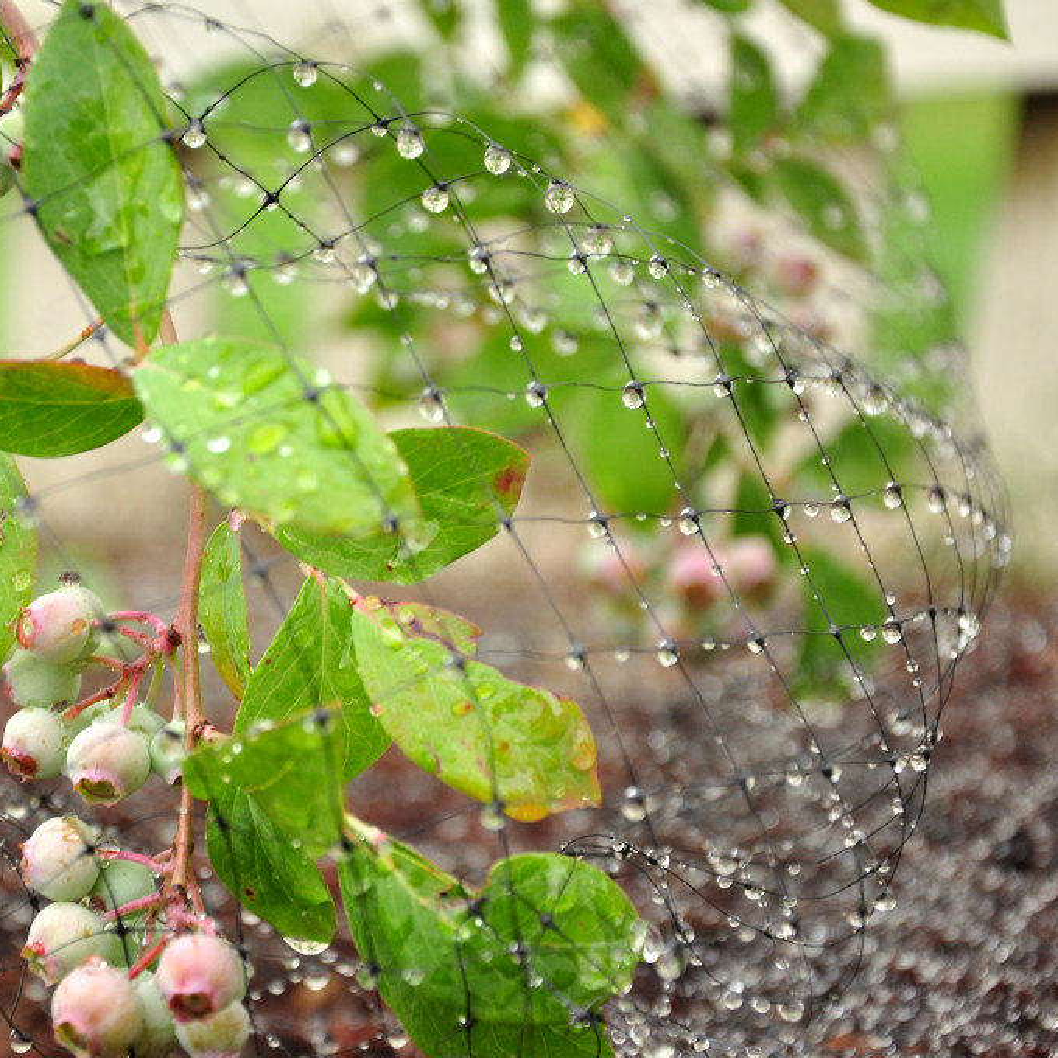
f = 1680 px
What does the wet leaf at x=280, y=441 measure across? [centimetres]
Just about 1.8 cm.
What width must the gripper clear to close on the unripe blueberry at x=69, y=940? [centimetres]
1.2 cm, roughly.
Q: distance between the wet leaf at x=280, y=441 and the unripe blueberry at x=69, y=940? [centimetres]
It's about 7.2 cm.
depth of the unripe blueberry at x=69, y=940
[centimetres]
21.4 cm from the camera.
